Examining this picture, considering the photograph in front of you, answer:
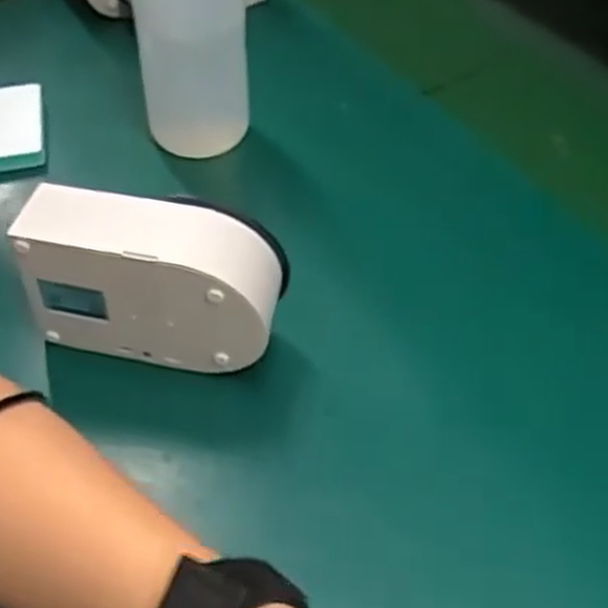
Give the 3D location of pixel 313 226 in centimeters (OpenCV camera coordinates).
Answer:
(0.7, -5.8, 62.5)

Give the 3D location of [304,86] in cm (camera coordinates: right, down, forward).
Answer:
(0.1, -17.2, 64.5)

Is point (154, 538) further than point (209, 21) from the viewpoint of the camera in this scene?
No

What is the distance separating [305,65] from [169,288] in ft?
1.03

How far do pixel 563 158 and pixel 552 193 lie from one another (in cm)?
3.0

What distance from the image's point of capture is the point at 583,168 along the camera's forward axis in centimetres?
63.3

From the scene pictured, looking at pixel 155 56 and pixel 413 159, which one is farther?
pixel 413 159

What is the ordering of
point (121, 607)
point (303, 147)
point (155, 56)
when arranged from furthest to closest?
point (303, 147), point (155, 56), point (121, 607)

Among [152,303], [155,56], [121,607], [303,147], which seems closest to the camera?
[121,607]

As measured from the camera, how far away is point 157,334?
45.6 cm

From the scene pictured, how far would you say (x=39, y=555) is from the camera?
0.884ft

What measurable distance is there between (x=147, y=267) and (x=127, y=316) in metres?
0.05

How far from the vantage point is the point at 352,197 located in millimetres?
630

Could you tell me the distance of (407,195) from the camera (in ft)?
2.08

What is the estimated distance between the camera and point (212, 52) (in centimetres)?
52.4

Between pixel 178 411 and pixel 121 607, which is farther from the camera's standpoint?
pixel 178 411

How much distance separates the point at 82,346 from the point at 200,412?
0.08m

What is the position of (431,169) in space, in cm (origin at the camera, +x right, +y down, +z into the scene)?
(9.7, -10.4, 64.2)

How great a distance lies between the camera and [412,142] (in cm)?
64.5

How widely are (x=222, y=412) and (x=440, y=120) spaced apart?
30.6 cm

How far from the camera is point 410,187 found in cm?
63.7

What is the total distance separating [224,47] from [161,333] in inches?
7.69

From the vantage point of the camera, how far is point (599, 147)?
63.3 cm
